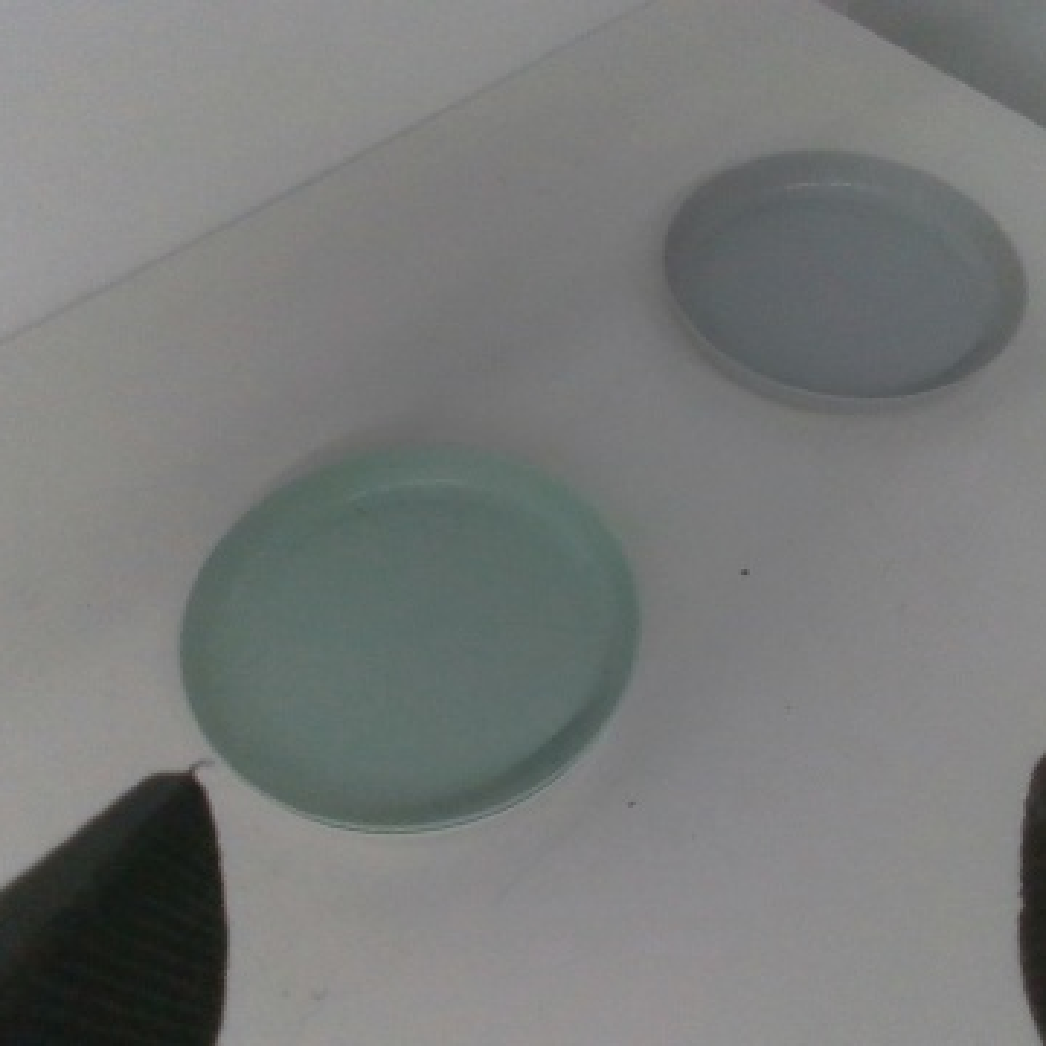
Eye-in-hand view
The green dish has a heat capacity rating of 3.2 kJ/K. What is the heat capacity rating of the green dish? The green dish's heat capacity rating is 3.2 kJ/K.
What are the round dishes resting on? They are resting on a plain whitish surface.
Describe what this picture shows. A pale green round dish and a grey round dish sit on a whitish surface, with dark gripper fingertips at the lower edges.
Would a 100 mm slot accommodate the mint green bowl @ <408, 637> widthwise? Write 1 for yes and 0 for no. 0
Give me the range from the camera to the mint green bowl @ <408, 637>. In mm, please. About 570 mm.
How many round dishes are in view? Two dishes.
